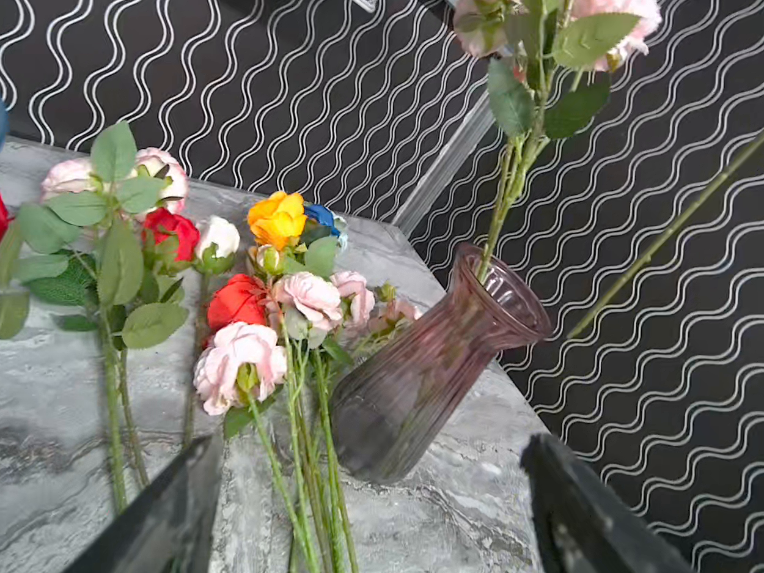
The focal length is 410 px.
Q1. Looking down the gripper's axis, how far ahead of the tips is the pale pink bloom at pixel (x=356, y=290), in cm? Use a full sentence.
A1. In the pointing direction, the distance still to close between the jaws and the pale pink bloom at pixel (x=356, y=290) is 37.3 centimeters.

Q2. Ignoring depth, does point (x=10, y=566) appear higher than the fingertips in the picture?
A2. No.

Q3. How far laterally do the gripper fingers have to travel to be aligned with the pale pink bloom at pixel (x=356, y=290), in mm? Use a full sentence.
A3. The lateral shift required before the jaws line up with the pale pink bloom at pixel (x=356, y=290) is 21 millimeters to the left.

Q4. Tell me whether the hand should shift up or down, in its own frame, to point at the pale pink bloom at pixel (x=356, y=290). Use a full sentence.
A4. In the gripper's frame, the vertical direction toward the pale pink bloom at pixel (x=356, y=290) is down.

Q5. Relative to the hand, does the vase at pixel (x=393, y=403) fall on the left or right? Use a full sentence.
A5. From the hand's current position, the vase at pixel (x=393, y=403) is to the right.

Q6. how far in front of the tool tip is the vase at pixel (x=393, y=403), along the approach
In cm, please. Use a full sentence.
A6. Ignoring sideways offset, the vase at pixel (x=393, y=403) is ahead of the fingertips along the gripper's axis by 19.9 centimeters.

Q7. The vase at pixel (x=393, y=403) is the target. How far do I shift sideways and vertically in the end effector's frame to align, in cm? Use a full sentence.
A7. To line the gripper up with the vase at pixel (x=393, y=403) in its own frame, it should move 1.7 centimeters to the right and 19.0 centimeters down.

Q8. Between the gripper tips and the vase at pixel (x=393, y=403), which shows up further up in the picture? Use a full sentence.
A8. In the picture, the vase at pixel (x=393, y=403) appears further up.

